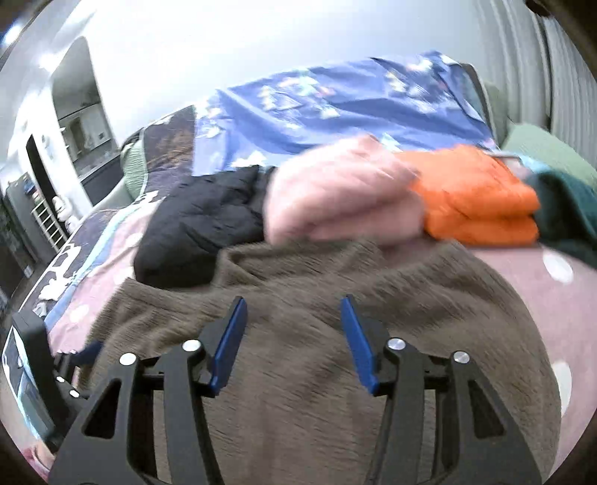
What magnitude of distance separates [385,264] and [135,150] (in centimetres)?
162.6

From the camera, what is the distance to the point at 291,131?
93.3cm

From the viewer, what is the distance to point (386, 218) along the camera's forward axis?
0.258 m

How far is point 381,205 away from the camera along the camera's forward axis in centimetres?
25.3

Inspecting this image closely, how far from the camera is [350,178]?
0.841ft

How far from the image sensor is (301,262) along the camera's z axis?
27.3cm

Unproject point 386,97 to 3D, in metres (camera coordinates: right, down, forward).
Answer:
(0.394, -0.626, 0.787)

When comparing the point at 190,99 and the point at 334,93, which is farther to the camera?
the point at 190,99

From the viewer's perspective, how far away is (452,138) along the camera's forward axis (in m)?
0.749

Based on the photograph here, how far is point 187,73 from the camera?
1013 millimetres

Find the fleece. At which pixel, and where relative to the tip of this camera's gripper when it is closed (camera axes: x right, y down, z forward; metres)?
(318, 298), offset (0.021, 0.015, 0.081)

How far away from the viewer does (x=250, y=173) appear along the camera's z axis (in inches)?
16.56

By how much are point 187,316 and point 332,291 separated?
16.6 cm

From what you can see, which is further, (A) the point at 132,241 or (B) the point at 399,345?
(A) the point at 132,241

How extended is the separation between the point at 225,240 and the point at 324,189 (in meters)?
0.148

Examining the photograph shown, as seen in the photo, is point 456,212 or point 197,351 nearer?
point 197,351

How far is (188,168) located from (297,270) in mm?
1089

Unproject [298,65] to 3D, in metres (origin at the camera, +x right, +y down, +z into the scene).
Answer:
(0.021, -0.904, 0.915)
